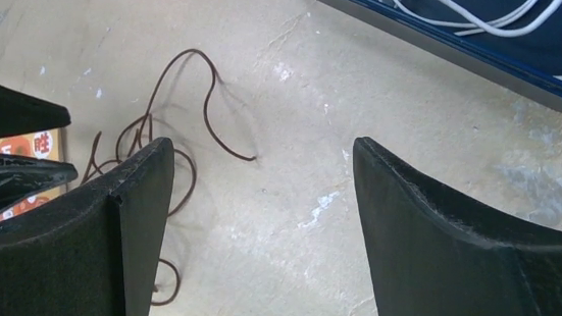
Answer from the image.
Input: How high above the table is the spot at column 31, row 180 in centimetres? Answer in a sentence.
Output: Measured up from the table, the spot at column 31, row 180 is at 7.4 centimetres.
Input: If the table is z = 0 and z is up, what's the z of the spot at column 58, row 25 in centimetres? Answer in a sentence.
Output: Measured up from the table, the spot at column 58, row 25 is at 0.0 centimetres.
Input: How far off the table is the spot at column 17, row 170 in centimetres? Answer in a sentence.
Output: The spot at column 17, row 170 is 8.4 centimetres above the table.
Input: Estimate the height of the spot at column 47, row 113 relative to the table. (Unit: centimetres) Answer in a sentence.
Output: The spot at column 47, row 113 is 5.6 centimetres above the table.
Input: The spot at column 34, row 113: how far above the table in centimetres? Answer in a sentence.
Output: Measured up from the table, the spot at column 34, row 113 is at 6.2 centimetres.
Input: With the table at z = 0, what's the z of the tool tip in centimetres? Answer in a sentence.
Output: To bring its tips level with the table, the hand must descend 9.5 centimetres.
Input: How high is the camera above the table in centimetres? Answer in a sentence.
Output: The camera is 22.7 centimetres above the table.
